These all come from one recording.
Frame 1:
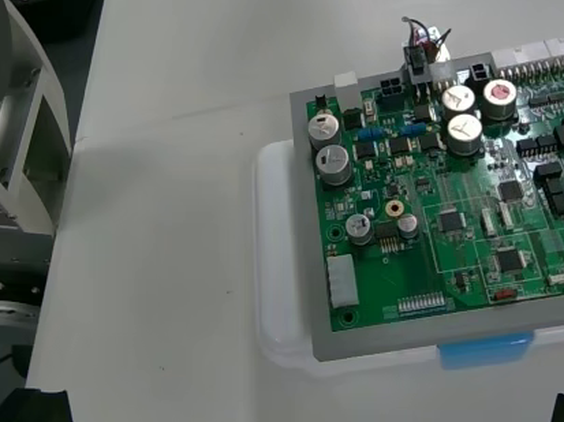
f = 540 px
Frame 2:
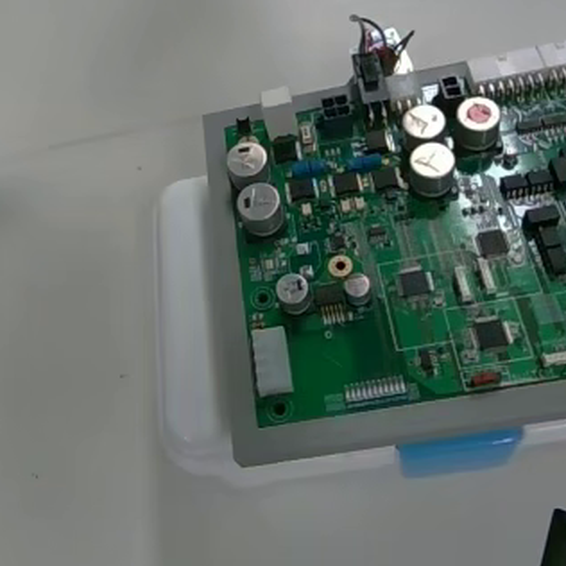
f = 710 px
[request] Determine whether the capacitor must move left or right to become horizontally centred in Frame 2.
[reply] left
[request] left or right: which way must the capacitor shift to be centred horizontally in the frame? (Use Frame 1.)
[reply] left
